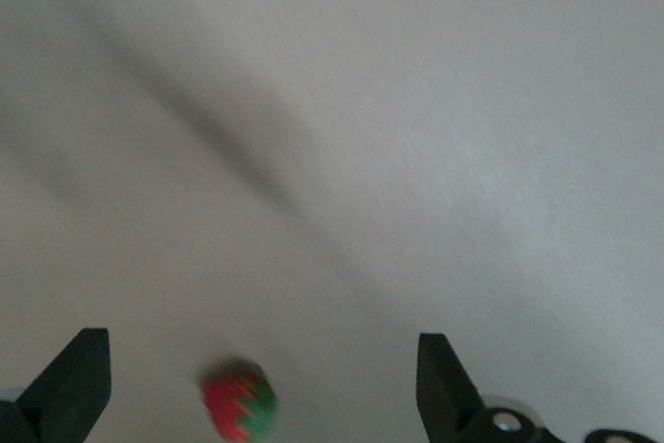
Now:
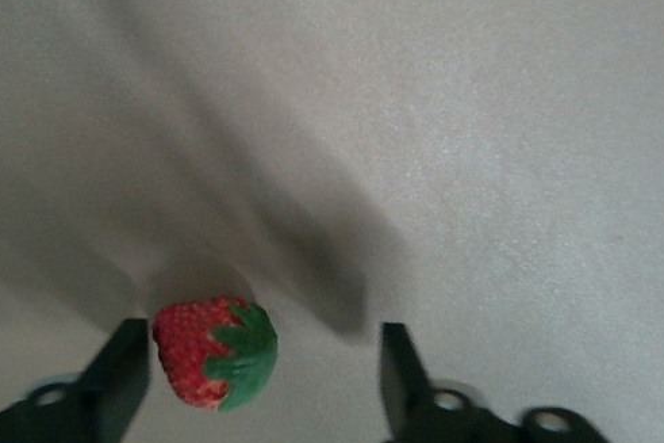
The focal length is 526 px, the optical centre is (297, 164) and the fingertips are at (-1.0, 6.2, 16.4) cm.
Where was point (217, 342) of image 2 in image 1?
[244, 408]
